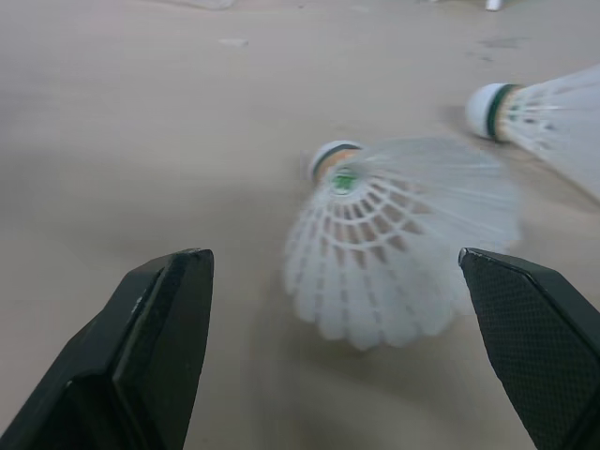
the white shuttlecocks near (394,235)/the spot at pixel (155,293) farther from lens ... white shuttlecocks near (394,235)
